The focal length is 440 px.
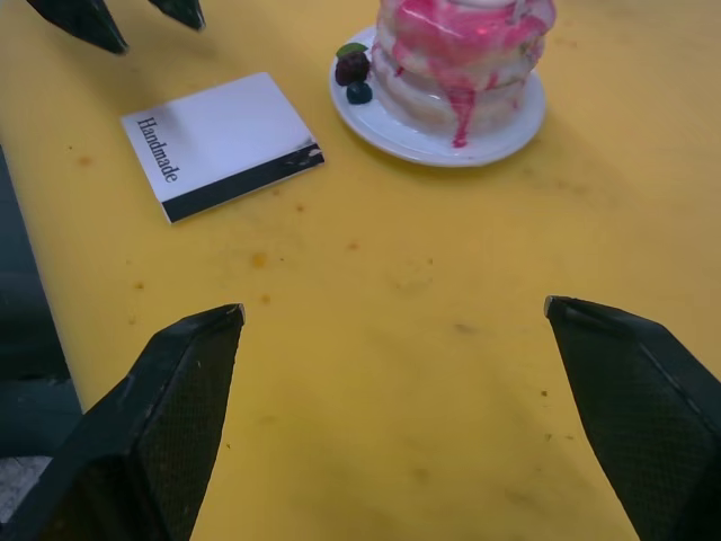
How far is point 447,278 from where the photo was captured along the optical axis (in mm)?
197

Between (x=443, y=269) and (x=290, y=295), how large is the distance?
69 millimetres

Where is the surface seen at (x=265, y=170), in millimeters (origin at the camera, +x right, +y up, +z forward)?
(-46, 49, 220)

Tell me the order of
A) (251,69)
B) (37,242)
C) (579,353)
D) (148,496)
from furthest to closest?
(251,69), (37,242), (579,353), (148,496)

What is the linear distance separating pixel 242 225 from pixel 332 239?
0.140 feet

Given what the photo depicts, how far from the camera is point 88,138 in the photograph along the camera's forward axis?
0.231 m

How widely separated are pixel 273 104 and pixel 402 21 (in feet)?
0.274

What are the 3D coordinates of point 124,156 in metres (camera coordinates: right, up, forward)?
(-0.120, 0.058, 0.226)

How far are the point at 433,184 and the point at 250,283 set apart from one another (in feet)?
0.342

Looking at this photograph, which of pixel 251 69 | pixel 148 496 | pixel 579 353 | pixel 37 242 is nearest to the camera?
pixel 148 496

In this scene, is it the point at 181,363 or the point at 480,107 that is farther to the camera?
the point at 480,107

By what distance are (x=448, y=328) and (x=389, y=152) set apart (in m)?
0.094

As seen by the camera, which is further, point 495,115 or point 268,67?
point 268,67

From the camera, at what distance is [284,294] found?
0.629 ft

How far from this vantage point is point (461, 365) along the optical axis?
7.00 inches

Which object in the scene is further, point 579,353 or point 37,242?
point 37,242

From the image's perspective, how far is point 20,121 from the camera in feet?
0.768

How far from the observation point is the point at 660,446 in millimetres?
66

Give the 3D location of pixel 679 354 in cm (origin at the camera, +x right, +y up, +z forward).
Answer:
(5.1, -1.3, 6.9)

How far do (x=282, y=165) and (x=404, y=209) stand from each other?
0.215ft

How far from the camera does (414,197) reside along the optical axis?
22.1cm

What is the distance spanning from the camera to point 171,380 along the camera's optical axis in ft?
0.218

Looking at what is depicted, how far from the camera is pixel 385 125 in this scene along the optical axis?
22.8 centimetres
